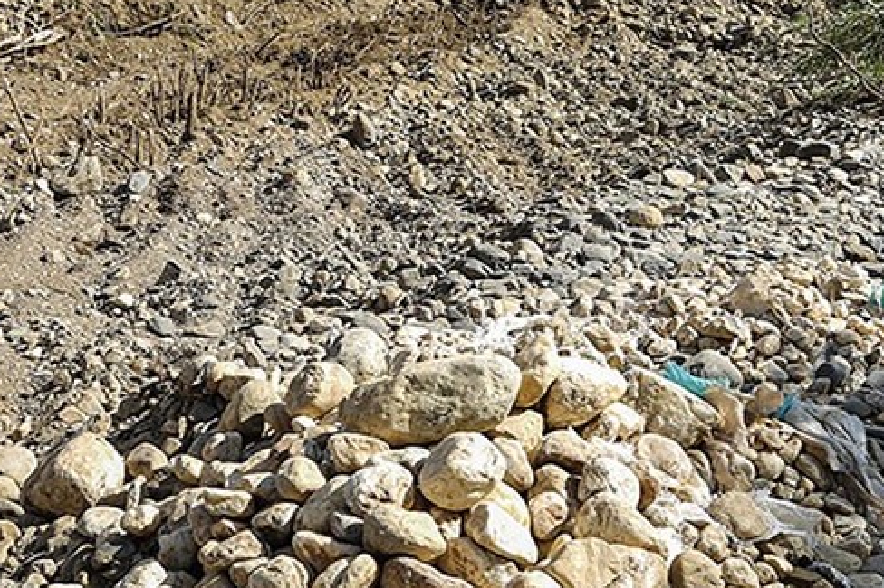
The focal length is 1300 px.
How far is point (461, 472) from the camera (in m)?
2.719
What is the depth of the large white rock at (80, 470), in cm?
324.8
